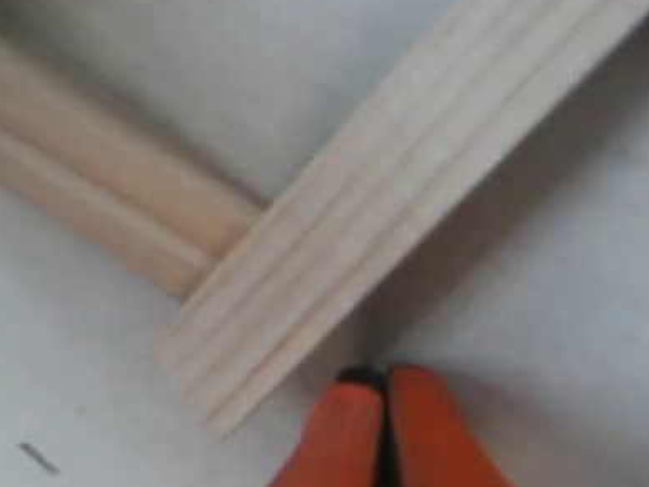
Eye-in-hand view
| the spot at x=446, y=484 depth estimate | 0.085 metres |
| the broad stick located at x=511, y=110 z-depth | 0.094 metres |
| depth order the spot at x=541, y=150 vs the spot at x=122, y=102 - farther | the spot at x=122, y=102 |
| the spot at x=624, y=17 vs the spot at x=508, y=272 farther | the spot at x=508, y=272 |
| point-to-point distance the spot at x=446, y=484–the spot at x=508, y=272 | 0.039 metres |
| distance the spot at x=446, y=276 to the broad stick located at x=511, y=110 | 0.032 metres |
